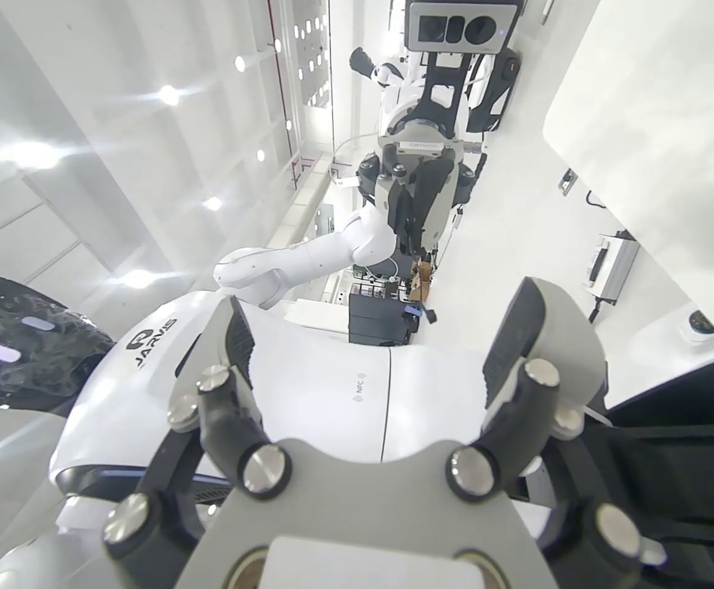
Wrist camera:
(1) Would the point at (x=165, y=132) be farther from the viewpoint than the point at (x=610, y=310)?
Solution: Yes
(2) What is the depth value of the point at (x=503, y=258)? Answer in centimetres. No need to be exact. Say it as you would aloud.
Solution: Two hundred thirteen centimetres
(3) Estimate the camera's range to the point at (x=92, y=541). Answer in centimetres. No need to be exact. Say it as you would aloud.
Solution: Thirty-four centimetres
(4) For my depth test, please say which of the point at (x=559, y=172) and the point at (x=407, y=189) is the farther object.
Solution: The point at (x=559, y=172)
